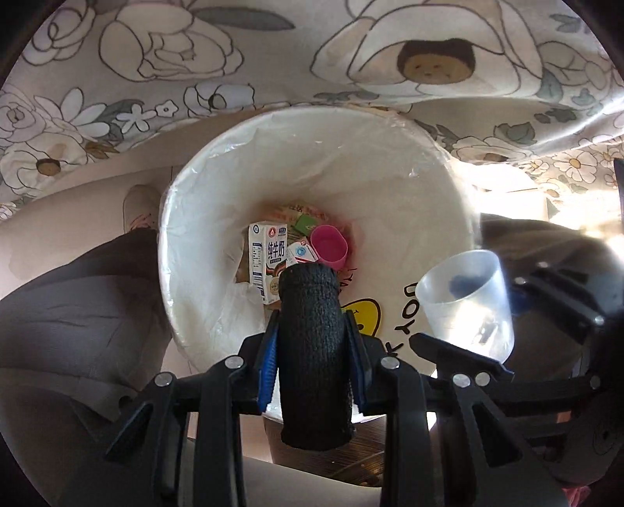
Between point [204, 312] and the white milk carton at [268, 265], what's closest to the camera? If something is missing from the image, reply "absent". point [204, 312]
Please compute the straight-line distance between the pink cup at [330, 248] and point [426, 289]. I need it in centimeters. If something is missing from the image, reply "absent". 26.8 cm
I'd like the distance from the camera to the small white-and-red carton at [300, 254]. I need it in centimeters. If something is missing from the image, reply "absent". 37.9 cm
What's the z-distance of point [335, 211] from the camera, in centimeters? 37.2 cm
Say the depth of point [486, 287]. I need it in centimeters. 8.9 cm
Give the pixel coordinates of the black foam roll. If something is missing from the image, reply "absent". [312, 351]
